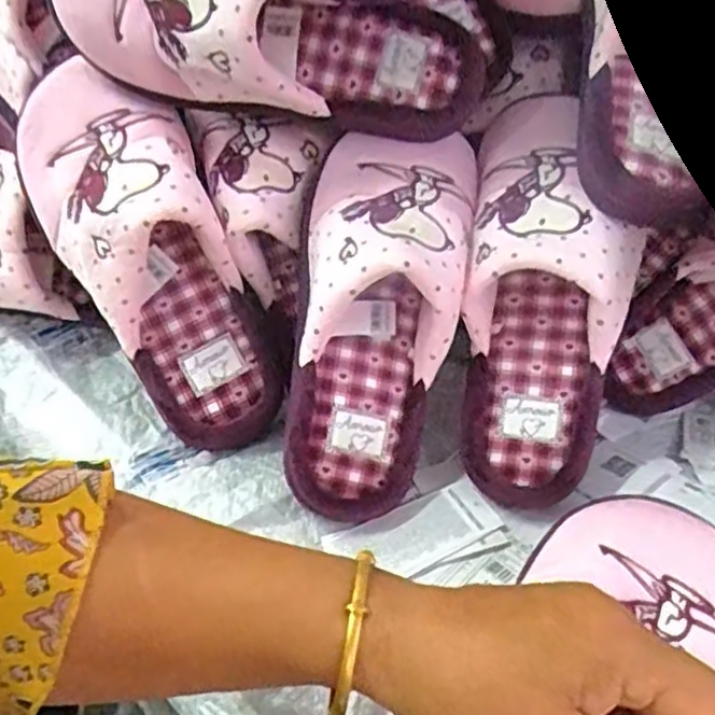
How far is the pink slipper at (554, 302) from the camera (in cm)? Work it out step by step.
Edges: (573, 96), (530, 508)
Actual span across the line of sight: about 23.7 cm
Apparent span = sqrt((573 - 530)^2 + (508 - 96)^2) = 414 px
Focal length: about 740 px
Distance from the camera = focal length * actual span / apparent span = 740 * 23.7 / 414 = 42.4 cm
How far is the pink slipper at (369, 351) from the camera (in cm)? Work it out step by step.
Edges: (401, 142), (346, 523)
Actual span across the line of sight: about 21.5 cm
Apparent span = sqrt((401 - 346)^2 + (523 - 142)^2) = 385 px
Distance from the camera = focal length * actual span / apparent span = 740 * 21.5 / 385 = 41.3 cm
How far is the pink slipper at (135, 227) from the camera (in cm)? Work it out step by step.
Edges: (62, 62), (230, 450)
Actual span across the line of sight: about 24.7 cm
Apparent span = sqrt((230 - 62)^2 + (450 - 62)^2) = 423 px
Distance from the camera = focal length * actual span / apparent span = 740 * 24.7 / 423 = 43.2 cm
